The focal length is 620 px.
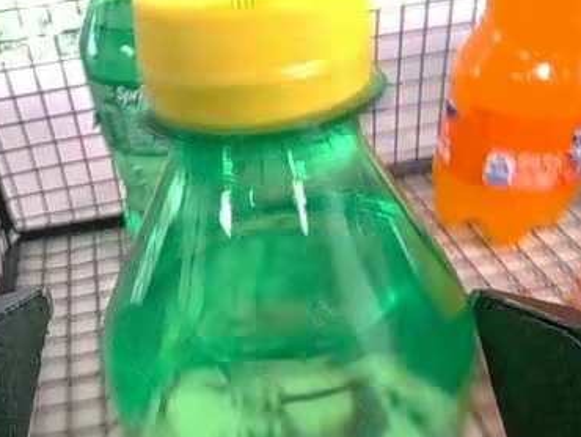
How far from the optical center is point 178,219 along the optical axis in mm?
86

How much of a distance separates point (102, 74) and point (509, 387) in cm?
19.5

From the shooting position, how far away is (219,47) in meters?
0.071

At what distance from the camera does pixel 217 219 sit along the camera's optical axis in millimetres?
82

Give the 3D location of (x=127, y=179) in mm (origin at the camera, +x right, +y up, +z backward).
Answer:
(-69, 16, -257)

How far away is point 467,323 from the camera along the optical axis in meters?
0.101

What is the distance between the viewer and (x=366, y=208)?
8.3 centimetres

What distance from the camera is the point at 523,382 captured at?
0.292 ft

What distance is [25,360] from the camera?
86mm

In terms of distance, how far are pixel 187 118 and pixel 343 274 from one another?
1.11 inches

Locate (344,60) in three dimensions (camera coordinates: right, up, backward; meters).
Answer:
(0.006, 0.018, -0.076)

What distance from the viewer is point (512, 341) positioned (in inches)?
3.64

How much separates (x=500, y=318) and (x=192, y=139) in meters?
0.054

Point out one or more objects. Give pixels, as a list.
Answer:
- yellow-capped green bottle (285, 356)

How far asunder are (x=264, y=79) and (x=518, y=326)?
0.167 ft
